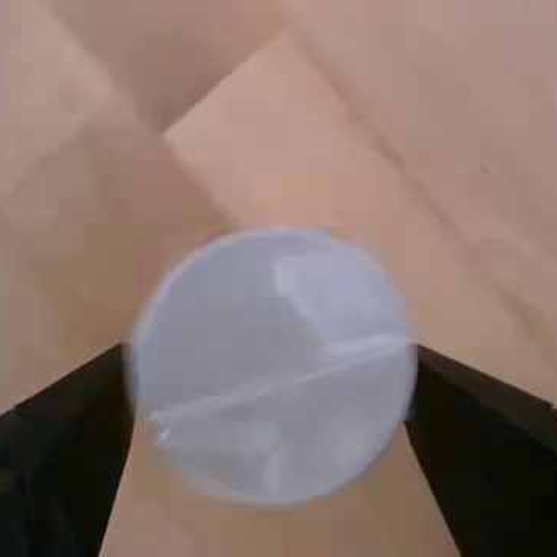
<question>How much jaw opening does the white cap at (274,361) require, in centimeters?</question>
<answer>5.2cm.</answer>
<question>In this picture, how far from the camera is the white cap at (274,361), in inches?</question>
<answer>3.5in.</answer>
